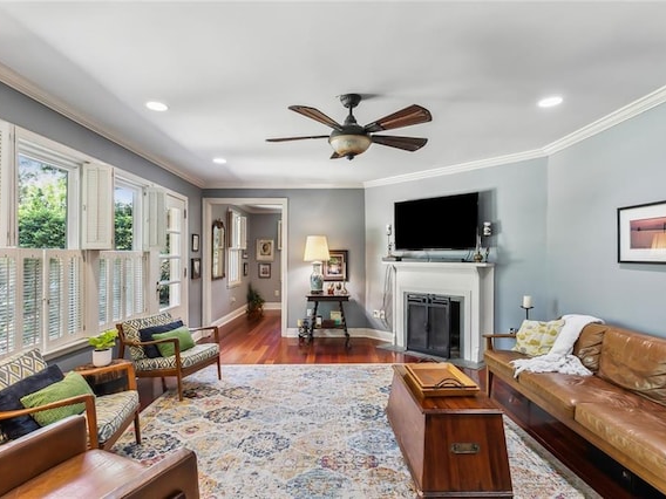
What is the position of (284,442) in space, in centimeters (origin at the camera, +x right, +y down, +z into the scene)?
(-36, 140, 257)

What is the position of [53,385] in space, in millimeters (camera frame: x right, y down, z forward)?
(-1644, 802, 2063)

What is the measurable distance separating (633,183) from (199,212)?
18.0 feet

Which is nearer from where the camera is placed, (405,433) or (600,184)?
(405,433)

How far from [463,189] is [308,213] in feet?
7.99

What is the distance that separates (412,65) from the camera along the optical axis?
7.19 feet

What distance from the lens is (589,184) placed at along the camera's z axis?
338 cm

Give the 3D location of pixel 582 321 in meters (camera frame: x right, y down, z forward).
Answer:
(2.16, 0.62, 3.09)

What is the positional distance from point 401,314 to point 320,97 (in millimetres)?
3466

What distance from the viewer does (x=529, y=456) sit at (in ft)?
7.84

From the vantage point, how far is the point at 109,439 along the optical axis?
6.73ft

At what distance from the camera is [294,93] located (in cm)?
256

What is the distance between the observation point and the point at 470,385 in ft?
7.30

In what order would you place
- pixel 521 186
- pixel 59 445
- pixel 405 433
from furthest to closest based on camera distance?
pixel 521 186 → pixel 405 433 → pixel 59 445

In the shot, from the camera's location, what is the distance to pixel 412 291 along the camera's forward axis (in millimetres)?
5063

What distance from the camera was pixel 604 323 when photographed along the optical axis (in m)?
3.08

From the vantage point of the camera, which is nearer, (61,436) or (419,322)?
(61,436)

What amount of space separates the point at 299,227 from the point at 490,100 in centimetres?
371

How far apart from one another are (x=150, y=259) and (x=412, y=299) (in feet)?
11.4

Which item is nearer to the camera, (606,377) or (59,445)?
(59,445)

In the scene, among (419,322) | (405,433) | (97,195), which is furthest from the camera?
(419,322)

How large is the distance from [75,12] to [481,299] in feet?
14.8

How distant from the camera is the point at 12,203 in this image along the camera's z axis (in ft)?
7.58
